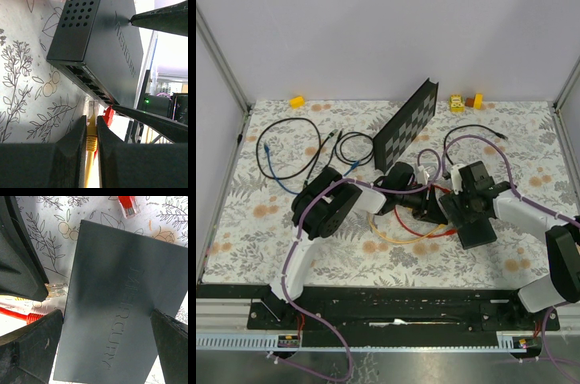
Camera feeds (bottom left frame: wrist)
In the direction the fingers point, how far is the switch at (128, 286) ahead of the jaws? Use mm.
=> 11 millimetres
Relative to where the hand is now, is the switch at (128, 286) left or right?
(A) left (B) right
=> B
